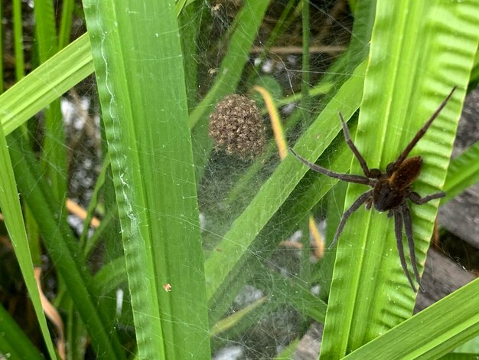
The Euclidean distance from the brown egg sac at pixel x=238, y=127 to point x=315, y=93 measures 0.029 m.
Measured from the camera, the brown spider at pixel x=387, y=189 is 0.163 m away.
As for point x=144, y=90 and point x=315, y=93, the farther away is point x=315, y=93.
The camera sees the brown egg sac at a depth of 0.201 m.
